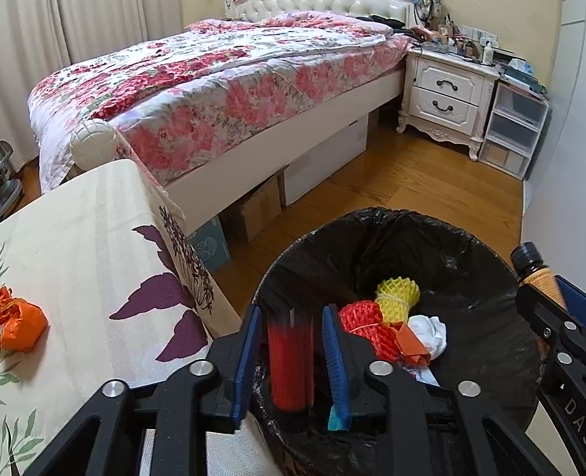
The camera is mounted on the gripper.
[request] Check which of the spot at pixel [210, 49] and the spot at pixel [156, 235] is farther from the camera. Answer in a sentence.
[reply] Between the spot at pixel [210, 49] and the spot at pixel [156, 235], the greater distance from the camera belongs to the spot at pixel [210, 49].
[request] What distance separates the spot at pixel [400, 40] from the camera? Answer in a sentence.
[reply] The estimated depth of the spot at pixel [400, 40] from the camera is 48.8 inches.
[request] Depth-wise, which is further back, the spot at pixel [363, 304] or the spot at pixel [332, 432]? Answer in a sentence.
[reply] Of the spot at pixel [363, 304] and the spot at pixel [332, 432], the camera is farther from the spot at pixel [363, 304].
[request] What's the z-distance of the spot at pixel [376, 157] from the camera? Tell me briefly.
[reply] The spot at pixel [376, 157] sits 57.2 inches from the camera.
